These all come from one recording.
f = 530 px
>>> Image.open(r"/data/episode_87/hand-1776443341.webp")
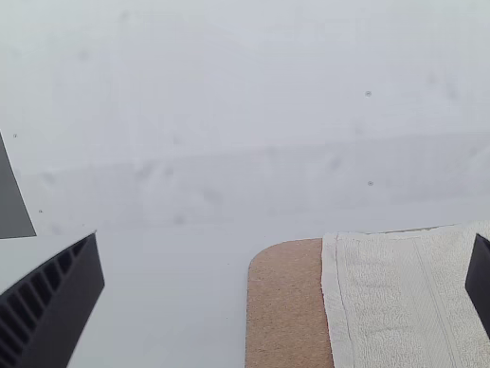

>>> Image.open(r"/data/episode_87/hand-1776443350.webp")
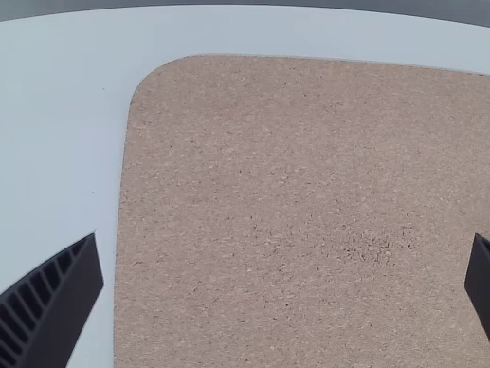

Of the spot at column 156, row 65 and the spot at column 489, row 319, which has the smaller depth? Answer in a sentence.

The spot at column 489, row 319 is in front.

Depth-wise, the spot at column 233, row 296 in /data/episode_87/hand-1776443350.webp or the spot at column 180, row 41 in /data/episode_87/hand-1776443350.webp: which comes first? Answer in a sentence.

The nearer one is the spot at column 233, row 296 in /data/episode_87/hand-1776443350.webp.

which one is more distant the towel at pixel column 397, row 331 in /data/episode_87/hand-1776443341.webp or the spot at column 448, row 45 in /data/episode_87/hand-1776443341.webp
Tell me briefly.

The spot at column 448, row 45 in /data/episode_87/hand-1776443341.webp.

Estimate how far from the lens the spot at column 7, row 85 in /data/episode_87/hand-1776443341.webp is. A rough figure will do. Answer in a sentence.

It's roughly 72 cm from the lens.

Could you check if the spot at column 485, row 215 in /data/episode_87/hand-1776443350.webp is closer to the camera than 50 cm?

yep

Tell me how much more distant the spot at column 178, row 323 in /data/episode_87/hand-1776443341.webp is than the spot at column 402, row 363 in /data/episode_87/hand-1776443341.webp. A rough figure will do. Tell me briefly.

7 cm more distance.

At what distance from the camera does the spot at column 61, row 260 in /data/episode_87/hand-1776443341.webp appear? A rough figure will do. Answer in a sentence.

It's 11 cm away.

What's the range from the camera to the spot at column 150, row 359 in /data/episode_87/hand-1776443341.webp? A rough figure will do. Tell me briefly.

Looks like 36 cm.

